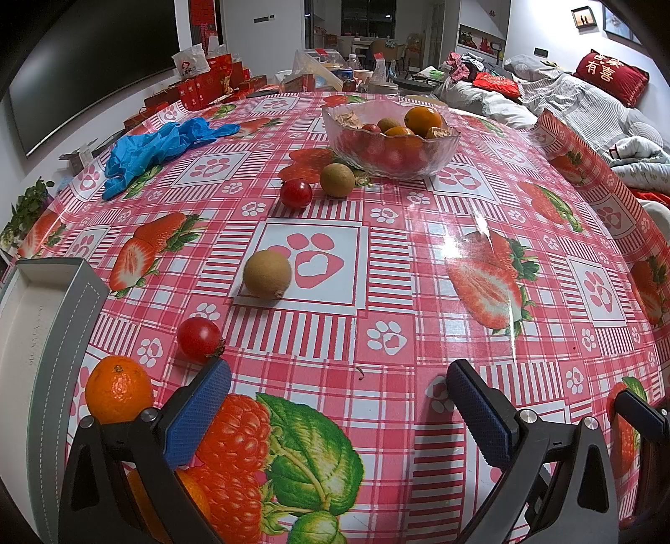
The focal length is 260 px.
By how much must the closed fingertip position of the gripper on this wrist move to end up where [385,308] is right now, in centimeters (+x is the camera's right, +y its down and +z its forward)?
(2.6, -2.3, 0.2)

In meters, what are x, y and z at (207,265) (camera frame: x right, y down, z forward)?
(-0.082, -0.013, 0.150)

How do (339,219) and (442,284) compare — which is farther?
(339,219)

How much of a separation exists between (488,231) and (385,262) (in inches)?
3.67

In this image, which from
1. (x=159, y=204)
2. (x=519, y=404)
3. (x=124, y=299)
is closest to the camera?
(x=519, y=404)

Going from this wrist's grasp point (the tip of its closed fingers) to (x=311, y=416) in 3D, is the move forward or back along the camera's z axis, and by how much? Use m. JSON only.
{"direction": "back", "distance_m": 0.030}

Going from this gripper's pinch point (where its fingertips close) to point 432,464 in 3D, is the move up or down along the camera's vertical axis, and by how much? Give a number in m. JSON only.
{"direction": "down", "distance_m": 0.041}

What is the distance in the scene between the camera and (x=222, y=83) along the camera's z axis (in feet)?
5.418

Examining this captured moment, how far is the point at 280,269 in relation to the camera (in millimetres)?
122

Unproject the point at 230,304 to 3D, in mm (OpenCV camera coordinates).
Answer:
(-59, 10, 133)

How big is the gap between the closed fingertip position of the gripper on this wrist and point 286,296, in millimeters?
40

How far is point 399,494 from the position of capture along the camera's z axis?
0.258ft

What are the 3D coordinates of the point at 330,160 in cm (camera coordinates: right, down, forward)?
(-0.7, -12.0, 22.7)

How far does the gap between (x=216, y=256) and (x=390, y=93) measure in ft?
1.841

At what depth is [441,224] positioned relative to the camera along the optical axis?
0.569ft

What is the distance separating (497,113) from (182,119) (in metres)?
1.572

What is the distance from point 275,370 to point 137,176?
32.5cm

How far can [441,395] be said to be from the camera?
0.342 ft

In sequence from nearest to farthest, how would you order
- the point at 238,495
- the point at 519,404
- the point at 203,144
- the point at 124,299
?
the point at 238,495 < the point at 519,404 < the point at 124,299 < the point at 203,144

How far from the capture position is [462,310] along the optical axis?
0.429 feet

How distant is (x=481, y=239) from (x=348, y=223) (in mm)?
97

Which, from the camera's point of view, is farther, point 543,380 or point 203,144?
point 203,144

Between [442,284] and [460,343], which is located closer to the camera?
[460,343]

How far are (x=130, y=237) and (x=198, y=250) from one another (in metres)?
0.090

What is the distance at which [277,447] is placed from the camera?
0.092 metres

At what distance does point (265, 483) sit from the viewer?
8.1cm

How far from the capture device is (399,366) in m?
0.114
